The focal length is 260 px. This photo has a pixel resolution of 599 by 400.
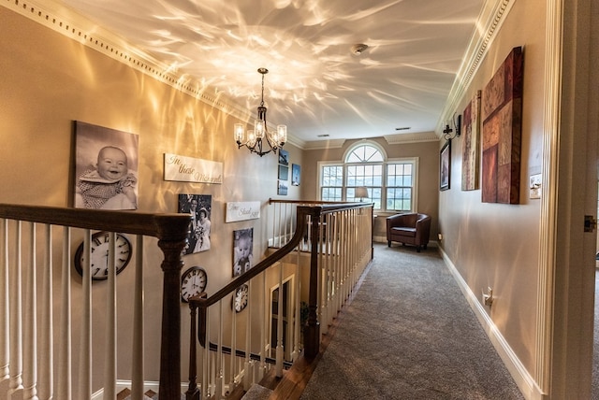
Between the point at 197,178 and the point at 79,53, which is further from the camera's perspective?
the point at 197,178

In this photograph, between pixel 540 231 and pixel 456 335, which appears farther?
pixel 456 335

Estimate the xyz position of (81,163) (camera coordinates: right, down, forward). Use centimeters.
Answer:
(-189, -32, 223)

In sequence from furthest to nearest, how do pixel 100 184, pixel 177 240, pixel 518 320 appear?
pixel 100 184, pixel 518 320, pixel 177 240

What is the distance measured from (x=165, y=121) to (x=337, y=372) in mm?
3093

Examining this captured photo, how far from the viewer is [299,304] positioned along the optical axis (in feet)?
5.70

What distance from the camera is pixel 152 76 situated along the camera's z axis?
2869mm

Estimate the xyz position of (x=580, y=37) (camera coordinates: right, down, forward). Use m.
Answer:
(1.28, -0.74, 1.17)

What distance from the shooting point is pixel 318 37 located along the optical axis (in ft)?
7.82

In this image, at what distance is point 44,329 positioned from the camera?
101cm

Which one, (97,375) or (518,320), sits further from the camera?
(97,375)

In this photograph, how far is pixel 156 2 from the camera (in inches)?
78.9

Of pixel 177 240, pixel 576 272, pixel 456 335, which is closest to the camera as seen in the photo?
pixel 177 240

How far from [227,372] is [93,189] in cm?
322

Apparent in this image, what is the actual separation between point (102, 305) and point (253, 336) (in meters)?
3.22

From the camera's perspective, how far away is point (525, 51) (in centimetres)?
155

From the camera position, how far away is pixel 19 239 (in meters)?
1.20

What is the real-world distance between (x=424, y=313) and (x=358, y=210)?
1.24 meters

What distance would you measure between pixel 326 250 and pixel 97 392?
7.29 feet

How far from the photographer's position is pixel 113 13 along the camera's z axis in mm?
2139

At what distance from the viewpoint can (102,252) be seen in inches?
93.4

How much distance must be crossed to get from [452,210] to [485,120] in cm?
196

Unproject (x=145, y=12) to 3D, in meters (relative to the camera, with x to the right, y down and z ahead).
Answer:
(-1.27, -1.55, 2.12)
